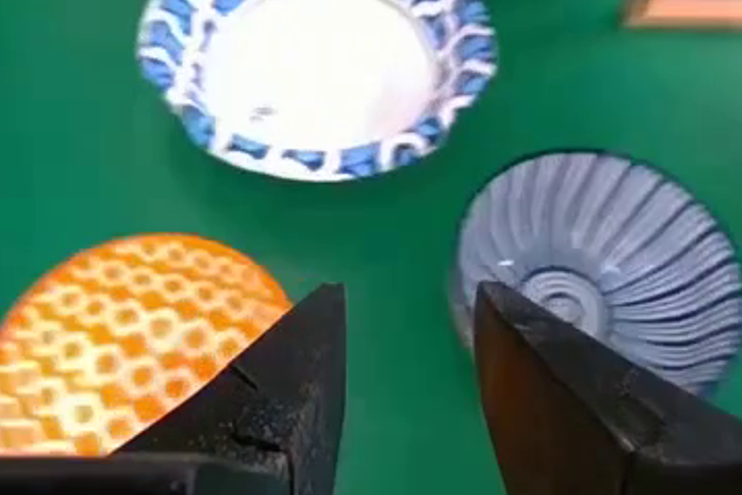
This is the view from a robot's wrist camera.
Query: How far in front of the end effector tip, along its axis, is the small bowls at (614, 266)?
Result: 18.9 centimeters
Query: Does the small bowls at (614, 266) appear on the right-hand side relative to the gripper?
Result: yes
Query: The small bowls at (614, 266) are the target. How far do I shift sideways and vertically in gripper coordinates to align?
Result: right: 10.8 centimeters, down: 8.1 centimeters
